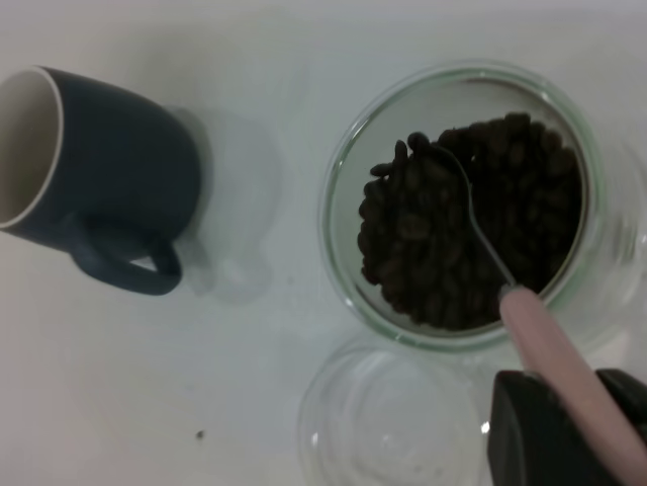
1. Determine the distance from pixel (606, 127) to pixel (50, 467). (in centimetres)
36.6
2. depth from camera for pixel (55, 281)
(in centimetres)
41.0
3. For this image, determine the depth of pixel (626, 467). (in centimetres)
10.8
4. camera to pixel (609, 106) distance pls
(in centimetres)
24.2
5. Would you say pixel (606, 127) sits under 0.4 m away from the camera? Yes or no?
yes
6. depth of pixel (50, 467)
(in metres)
0.389
